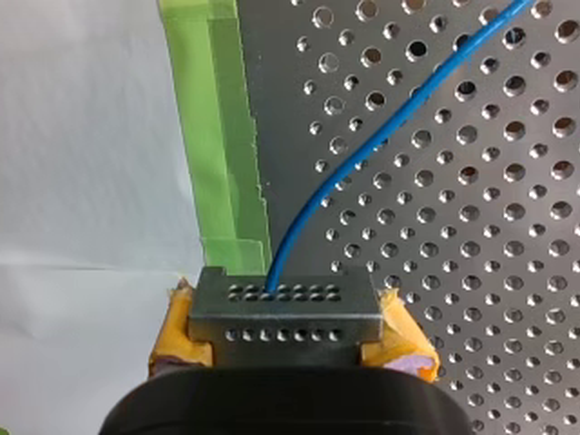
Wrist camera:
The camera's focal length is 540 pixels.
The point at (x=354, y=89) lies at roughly 262mm from the camera.
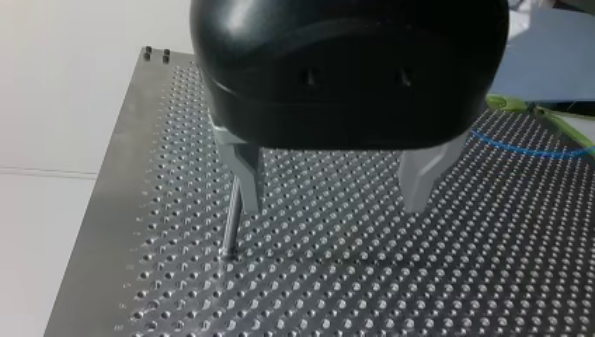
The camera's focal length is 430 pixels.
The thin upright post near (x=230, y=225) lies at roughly 381mm from the camera.
